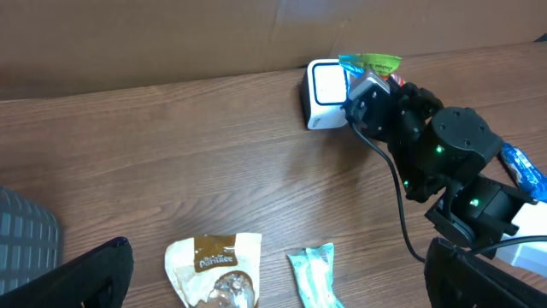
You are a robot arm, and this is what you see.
1. camera to pixel (149, 278) distance pls
45.6 cm
2. How far from pixel (32, 274) is pixel (284, 221)?
37.0 cm
3. Tell me the distance from the camera to pixel (32, 274).
35.2 cm
4. What's the distance from my viewpoint to pixel (441, 261)?
8.0 cm
